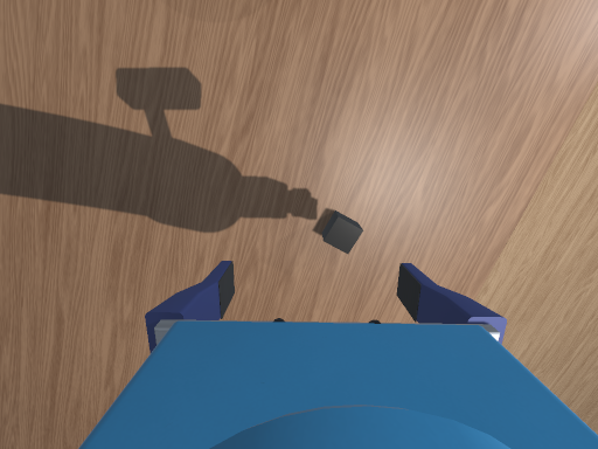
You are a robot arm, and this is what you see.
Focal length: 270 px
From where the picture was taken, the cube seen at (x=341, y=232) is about 266 mm away.
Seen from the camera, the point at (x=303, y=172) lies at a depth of 280 mm.
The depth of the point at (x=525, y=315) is 1098 mm.
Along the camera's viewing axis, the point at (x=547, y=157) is 268 mm out.
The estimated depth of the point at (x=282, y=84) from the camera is 258 mm.
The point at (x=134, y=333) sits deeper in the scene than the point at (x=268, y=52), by 91 mm.
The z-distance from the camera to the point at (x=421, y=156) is 271 mm.
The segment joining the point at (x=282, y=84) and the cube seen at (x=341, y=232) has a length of 153 mm.
